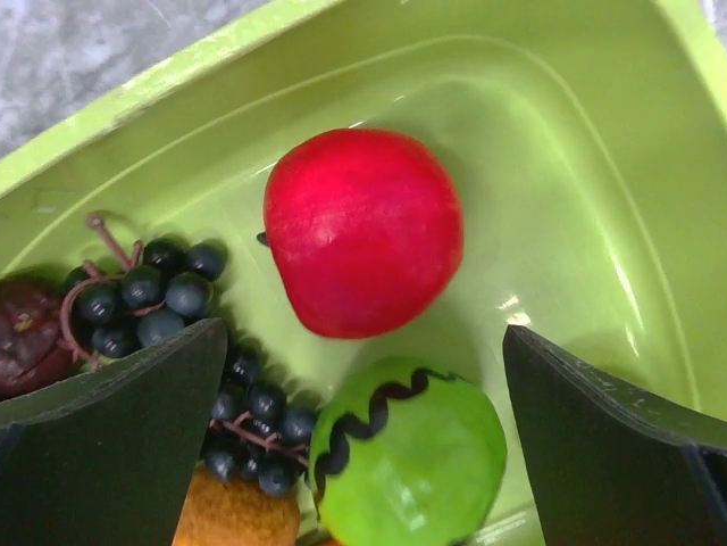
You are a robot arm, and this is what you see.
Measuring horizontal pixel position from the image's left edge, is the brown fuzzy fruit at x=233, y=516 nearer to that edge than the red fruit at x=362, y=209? yes
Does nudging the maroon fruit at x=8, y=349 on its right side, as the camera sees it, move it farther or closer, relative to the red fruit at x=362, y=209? farther
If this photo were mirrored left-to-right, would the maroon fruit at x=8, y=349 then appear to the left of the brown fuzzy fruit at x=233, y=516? no
